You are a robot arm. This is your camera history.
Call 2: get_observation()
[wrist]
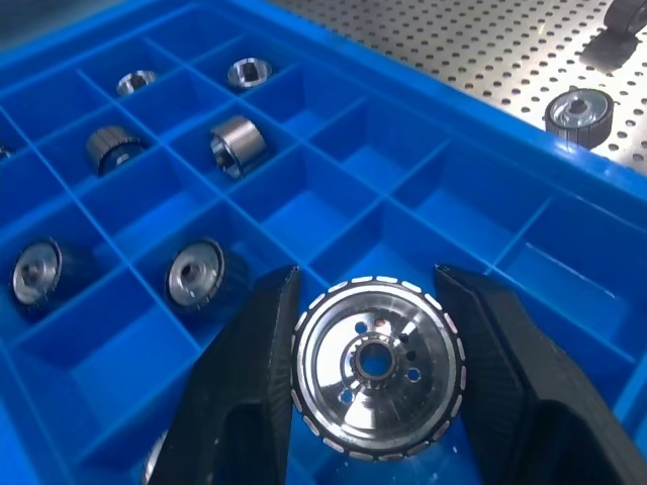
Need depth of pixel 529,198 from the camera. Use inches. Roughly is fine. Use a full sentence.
The distance between the lens and pixel 529,198 is 7 in.

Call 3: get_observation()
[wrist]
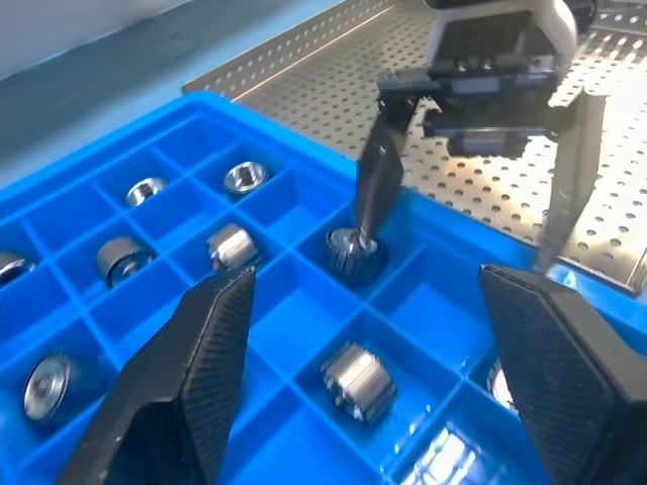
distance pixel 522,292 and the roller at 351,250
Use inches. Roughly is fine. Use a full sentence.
In the real scene, pixel 522,292 and the roller at 351,250 are separated by 6 in, point to point.

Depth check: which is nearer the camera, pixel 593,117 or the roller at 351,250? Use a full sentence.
Comparing how far pixel 593,117 and the roller at 351,250 are from the camera, the nearer is pixel 593,117.

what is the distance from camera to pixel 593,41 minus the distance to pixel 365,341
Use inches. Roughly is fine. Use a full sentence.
Depth-wise, pixel 593,41 exceeds pixel 365,341 by 9 in.

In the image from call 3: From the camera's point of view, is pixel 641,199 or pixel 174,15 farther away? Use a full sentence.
When pixel 174,15 and pixel 641,199 are compared by camera distance, the farther is pixel 174,15.

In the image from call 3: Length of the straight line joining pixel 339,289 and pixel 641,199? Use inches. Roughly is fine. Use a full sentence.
Pixel 339,289 and pixel 641,199 sit about 9 in from each other.

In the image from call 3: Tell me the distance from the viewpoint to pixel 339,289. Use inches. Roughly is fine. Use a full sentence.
Pixel 339,289 appears at a camera distance of 8 in.

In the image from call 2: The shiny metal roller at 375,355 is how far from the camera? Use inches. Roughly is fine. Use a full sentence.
The shiny metal roller at 375,355 has a depth from the camera of 3 in.

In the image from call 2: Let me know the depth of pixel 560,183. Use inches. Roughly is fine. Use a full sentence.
From where the picture was taken, pixel 560,183 is about 7 in away.

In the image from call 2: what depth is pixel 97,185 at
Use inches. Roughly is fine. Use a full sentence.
By my estimate, pixel 97,185 is 8 in from the camera.

